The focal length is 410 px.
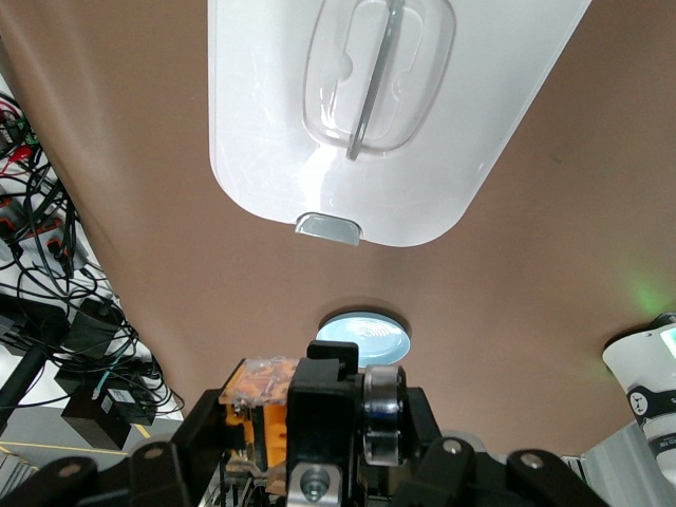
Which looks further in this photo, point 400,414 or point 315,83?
point 315,83

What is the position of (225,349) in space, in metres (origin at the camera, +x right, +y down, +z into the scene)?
(-0.252, 0.206, 0.897)

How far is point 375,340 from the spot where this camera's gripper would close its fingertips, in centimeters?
65.0

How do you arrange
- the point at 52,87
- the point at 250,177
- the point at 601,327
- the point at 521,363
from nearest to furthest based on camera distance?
1. the point at 250,177
2. the point at 52,87
3. the point at 601,327
4. the point at 521,363

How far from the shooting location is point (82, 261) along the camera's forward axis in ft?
2.385

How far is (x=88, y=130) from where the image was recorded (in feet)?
1.706

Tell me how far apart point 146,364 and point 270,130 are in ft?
2.857

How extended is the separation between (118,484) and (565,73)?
19.70 inches

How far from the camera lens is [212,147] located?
13.72 inches

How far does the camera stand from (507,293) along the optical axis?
685mm

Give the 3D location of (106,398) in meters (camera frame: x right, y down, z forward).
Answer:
(-0.616, 0.378, 1.067)

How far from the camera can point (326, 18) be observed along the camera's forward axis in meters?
0.270

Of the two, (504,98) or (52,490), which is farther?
(504,98)

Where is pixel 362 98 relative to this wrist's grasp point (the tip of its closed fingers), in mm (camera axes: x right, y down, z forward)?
(28, -177, 142)

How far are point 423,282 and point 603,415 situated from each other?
2.227ft

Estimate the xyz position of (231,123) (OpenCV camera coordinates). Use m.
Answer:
(-0.087, -0.106, 0.327)

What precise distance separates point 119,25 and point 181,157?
0.162 meters

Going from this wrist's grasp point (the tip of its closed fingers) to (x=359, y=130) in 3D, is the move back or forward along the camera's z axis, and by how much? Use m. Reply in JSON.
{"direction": "forward", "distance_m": 0.133}

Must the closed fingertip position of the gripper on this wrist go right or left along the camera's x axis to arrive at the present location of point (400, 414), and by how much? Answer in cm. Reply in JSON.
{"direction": "right", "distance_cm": 3.2}

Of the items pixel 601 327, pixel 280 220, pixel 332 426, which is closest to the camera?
pixel 332 426

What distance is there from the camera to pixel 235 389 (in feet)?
0.482

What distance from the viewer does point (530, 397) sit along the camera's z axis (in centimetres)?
94.6

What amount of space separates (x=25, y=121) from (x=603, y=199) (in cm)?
76.7

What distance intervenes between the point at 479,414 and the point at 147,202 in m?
0.907

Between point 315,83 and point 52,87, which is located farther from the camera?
point 52,87

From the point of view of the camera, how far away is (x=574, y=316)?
2.347 ft

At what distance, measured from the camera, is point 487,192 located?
0.540 metres
